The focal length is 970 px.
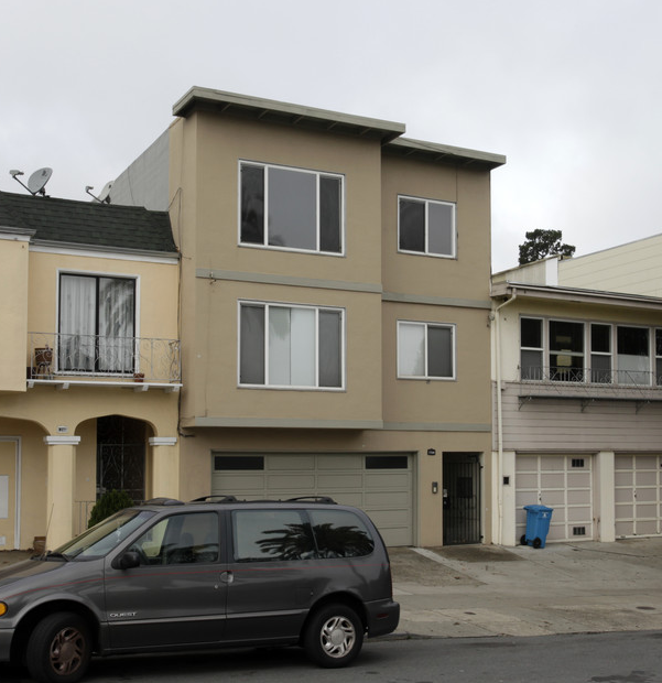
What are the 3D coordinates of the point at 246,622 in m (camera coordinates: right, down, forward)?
(-0.82, 2.74, 9.36)

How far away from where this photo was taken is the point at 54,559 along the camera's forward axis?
929 cm

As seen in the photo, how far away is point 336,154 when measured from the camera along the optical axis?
1926 centimetres

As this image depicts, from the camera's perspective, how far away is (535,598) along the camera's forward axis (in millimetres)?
15674

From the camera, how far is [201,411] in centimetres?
1760

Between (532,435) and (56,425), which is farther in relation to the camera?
(532,435)

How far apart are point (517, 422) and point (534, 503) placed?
1905mm

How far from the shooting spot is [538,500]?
71.2 feet

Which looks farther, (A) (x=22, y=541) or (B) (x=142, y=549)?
(A) (x=22, y=541)

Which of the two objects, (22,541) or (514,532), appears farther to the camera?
(514,532)

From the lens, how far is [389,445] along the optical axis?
20.0 meters

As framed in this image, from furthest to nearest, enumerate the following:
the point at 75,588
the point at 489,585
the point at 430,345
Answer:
the point at 430,345, the point at 489,585, the point at 75,588

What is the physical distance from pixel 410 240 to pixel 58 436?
8441 mm

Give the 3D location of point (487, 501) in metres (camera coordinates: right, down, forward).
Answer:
(3.40, 3.48, 20.98)

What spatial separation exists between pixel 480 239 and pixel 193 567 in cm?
1381

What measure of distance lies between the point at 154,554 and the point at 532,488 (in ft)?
45.9

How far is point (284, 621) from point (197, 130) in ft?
35.5

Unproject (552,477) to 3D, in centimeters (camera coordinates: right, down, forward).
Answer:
(504, 310, 2200)

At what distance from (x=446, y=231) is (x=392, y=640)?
11.3 meters

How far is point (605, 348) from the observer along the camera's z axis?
74.8 ft

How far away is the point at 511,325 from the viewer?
21.6 metres

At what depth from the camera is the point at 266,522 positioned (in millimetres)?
9880

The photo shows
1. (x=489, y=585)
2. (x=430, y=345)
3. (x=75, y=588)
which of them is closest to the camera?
(x=75, y=588)
